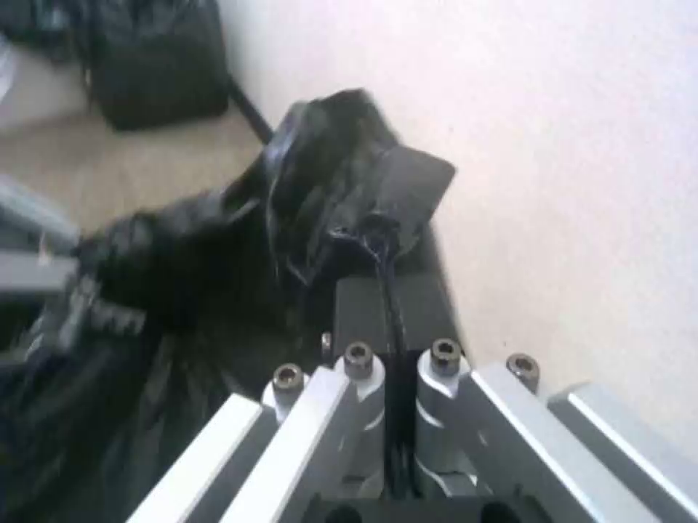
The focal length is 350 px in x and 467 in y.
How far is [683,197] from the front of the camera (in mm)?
305

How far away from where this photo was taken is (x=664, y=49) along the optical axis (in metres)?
0.29

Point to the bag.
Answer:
[328, 190]

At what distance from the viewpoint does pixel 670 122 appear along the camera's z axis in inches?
11.69
